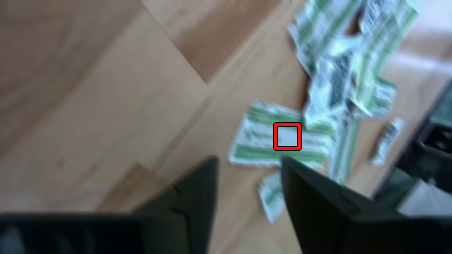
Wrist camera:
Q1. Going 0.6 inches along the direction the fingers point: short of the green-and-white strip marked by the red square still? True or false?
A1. true

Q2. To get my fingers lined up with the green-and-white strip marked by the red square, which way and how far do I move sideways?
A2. right: 1 inch

